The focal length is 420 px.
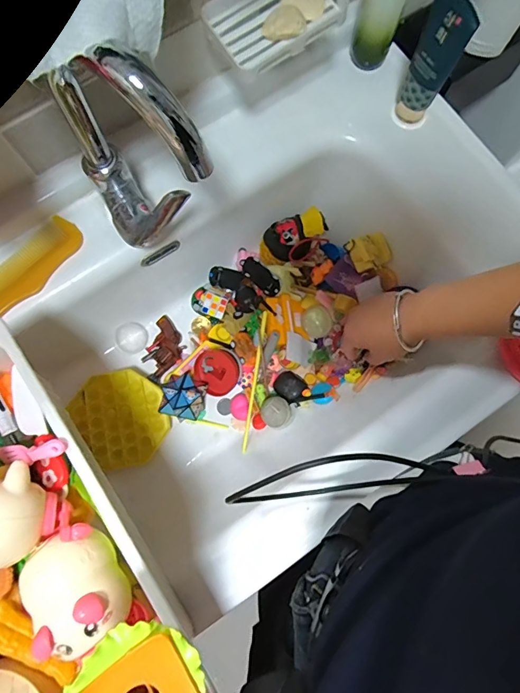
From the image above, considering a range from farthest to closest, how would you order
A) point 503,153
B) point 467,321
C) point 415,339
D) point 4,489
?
point 503,153 > point 415,339 > point 467,321 > point 4,489

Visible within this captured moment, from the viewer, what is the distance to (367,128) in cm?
52.6

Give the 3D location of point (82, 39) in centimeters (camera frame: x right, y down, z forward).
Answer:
(-10.0, -17.4, 23.9)

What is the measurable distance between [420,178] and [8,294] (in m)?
0.508

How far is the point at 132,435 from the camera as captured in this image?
56.4cm

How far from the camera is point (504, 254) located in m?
0.509

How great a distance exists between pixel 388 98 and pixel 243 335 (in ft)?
1.160

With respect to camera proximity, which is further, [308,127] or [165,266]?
[165,266]

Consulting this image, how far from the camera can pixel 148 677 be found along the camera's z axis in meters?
0.252

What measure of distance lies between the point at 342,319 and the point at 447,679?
42.5 centimetres

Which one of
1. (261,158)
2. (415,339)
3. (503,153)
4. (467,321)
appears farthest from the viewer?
(503,153)

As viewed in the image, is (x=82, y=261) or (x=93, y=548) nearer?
(x=93, y=548)

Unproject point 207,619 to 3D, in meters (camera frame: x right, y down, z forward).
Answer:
(-0.051, 0.266, 0.411)

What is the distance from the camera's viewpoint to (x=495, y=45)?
0.572 m

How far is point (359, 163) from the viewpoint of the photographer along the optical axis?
0.531m

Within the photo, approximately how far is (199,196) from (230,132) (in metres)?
0.103

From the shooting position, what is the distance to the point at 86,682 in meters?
0.238

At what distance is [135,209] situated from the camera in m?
0.429

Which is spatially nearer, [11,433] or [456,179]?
[11,433]

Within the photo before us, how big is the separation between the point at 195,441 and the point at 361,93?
501mm

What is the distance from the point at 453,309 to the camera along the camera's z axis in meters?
0.396

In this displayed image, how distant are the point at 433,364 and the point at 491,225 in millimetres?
184

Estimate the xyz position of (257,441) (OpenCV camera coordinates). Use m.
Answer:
(-0.003, 0.125, 0.558)
